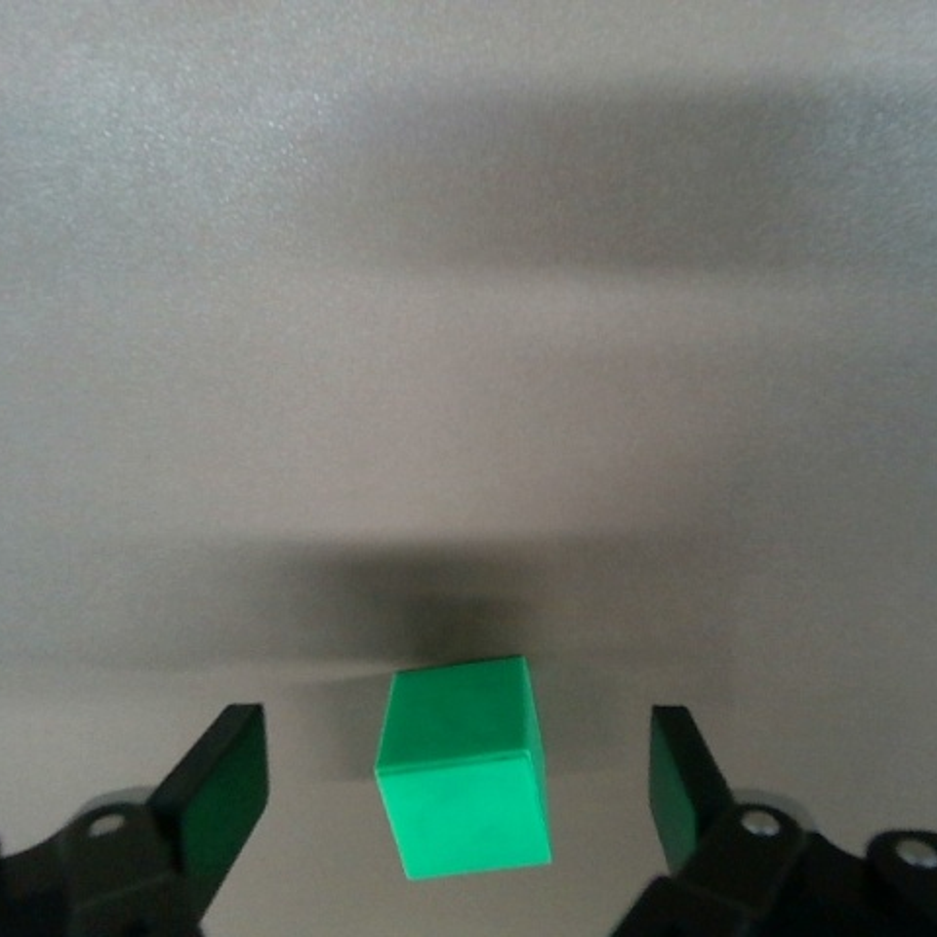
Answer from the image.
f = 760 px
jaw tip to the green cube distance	1.1 centimeters
